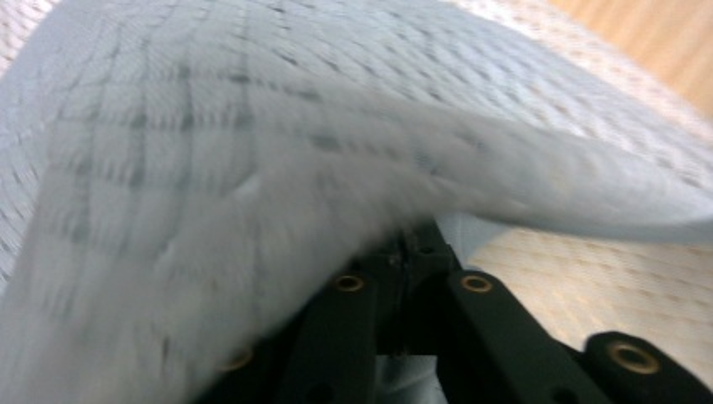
Q1. How far off is the point at (441, 265) from whoever took this picture (m)?
A1. Approx. 0.077 m

Q2. How far off is the point at (681, 41) from whoever took this picture (m)?
A2. Approx. 0.148 m

Q3. How far off is the point at (464, 295) from whoever took this picture (m)?
A3. Approx. 0.069 m

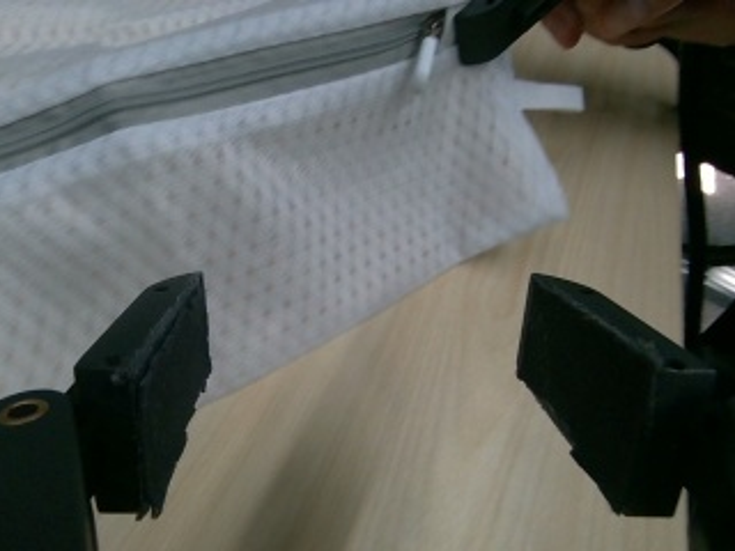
Q4. How far off is the point at (540, 53) from whoever took this picture (m)?
A4. Approx. 0.316 m

Q5. How far off is the point at (506, 56) from whoever took this picture (m)?
A5. Approx. 0.193 m

Q6. How far off is the point at (31, 166) from whoever took this picture (m)?
A6. Approx. 0.136 m

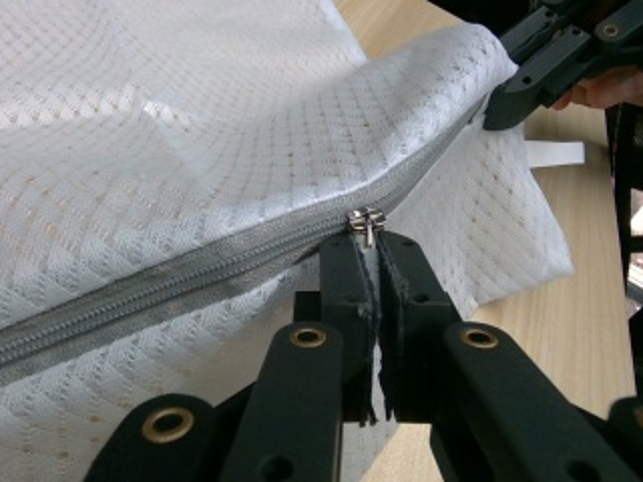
Q7. How far off is the point at (424, 221) from whoever took this picture (m)?
A7. Approx. 0.164 m

Q8. How far off is the point at (238, 368) from whoever took this picture (m)?
A8. Approx. 0.107 m

Q9. How far off is the point at (483, 270) from whoever took this picture (m)?
A9. Approx. 0.181 m

